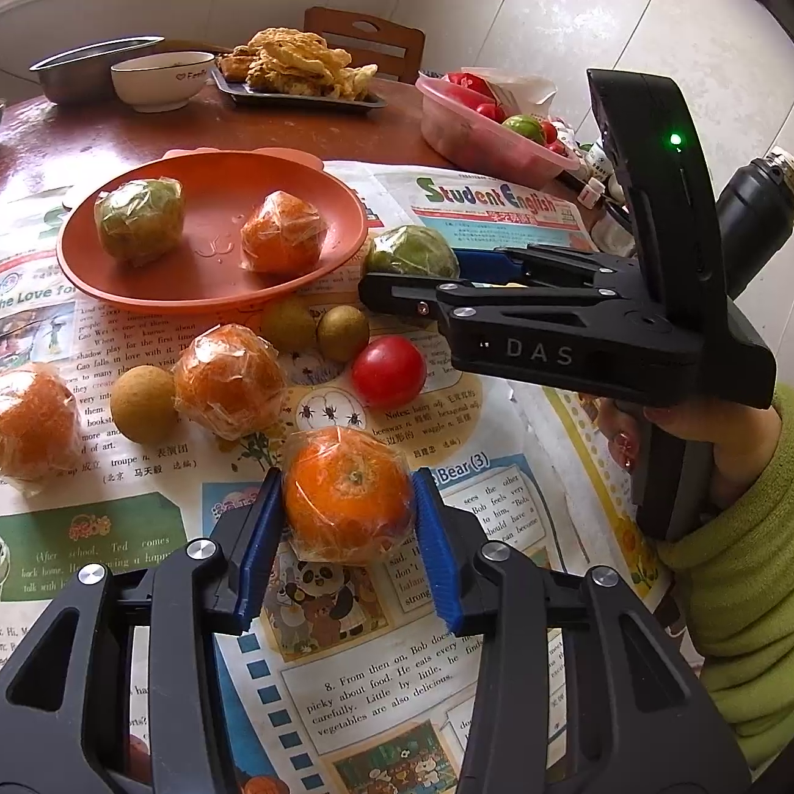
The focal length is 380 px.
1. Before the grasp: does the red tomato at column 389, row 373 fit within a 6 cm grip aperture? (Y/N)
Y.
2. How much is the width of the orange at column 348, row 495? Report lengths in centimeters. Tell me briefly.
Around 3.8 cm, I'd say.
3. How wide is the green fruit at column 341, row 331 where the fingers would close on it? Report lengths in centimeters. Tell me briefly.
Probably around 2.1 cm.
